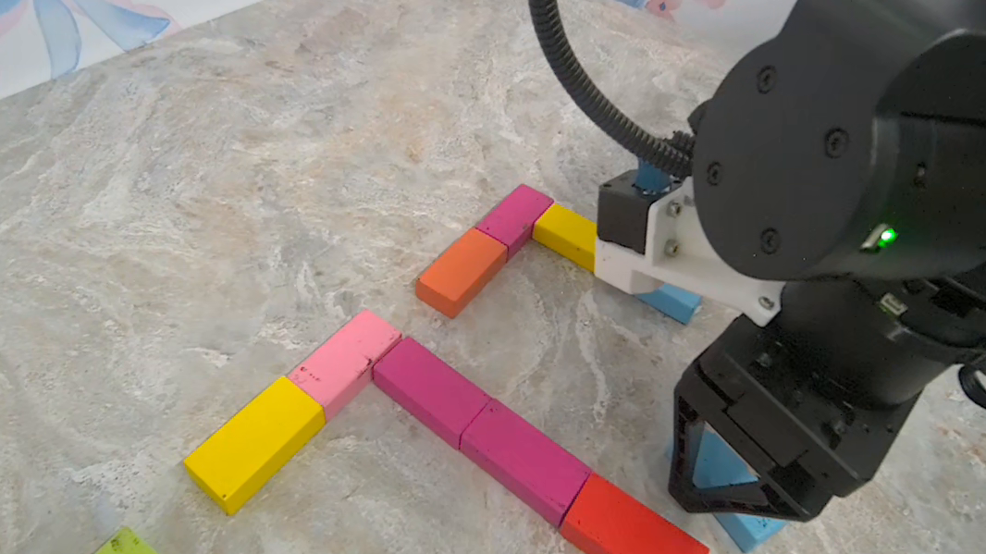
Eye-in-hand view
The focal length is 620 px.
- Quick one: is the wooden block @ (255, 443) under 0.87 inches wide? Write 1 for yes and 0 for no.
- 0
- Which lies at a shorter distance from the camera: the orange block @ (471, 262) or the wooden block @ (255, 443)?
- the wooden block
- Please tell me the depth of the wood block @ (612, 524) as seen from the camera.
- ~28 centimetres
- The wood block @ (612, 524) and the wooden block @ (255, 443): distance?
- ~17 centimetres
